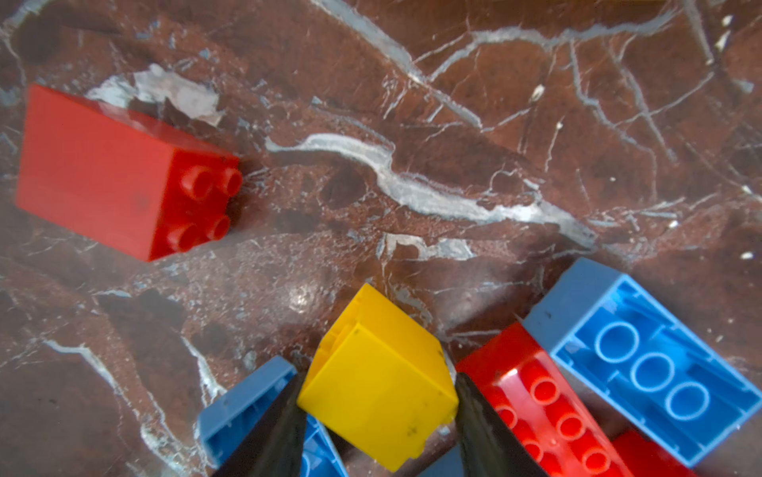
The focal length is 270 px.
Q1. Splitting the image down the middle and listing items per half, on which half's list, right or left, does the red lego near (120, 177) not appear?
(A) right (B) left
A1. (A)

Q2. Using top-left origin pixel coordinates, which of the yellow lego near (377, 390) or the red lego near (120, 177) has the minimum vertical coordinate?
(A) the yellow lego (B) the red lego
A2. (B)

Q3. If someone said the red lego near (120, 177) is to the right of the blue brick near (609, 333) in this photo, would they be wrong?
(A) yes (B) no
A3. (A)

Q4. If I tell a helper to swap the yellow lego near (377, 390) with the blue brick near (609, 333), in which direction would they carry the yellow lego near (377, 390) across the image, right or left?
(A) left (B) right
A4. (B)

